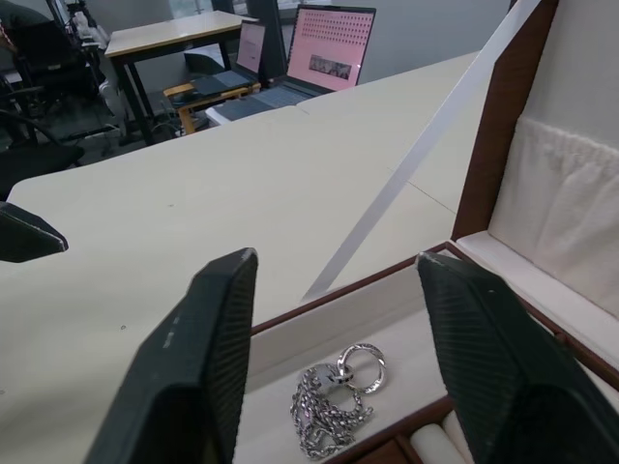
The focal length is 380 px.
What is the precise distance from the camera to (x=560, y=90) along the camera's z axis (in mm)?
150

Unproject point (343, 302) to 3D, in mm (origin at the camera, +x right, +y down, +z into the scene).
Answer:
(16, 34, 182)

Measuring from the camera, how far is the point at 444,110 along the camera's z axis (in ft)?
0.498

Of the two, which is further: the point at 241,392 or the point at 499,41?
the point at 499,41

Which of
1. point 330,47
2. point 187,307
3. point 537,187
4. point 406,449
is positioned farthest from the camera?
point 330,47

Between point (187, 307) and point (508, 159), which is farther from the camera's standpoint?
point (508, 159)

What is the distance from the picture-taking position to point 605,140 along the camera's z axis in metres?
0.139

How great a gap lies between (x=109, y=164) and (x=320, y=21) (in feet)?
2.241

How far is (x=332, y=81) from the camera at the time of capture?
94.9cm

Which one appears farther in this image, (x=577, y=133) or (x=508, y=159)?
(x=508, y=159)

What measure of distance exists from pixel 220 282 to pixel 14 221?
147mm

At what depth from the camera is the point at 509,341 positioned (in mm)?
60

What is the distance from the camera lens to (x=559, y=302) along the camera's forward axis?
15.6cm

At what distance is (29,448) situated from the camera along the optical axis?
0.664 feet

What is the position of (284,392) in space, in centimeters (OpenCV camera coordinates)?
(-1.2, 8.0, 18.6)

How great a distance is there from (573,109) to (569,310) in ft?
0.264

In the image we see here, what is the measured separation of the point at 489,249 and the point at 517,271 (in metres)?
0.018

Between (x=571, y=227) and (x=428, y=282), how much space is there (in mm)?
101

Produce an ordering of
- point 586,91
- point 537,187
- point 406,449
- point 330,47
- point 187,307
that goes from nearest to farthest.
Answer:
1. point 187,307
2. point 406,449
3. point 586,91
4. point 537,187
5. point 330,47

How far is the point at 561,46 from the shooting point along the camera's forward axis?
147mm

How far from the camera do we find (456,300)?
0.077m

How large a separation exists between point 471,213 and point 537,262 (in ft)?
0.123

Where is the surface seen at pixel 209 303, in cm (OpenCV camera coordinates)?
(-1.8, 1.3, 6.7)
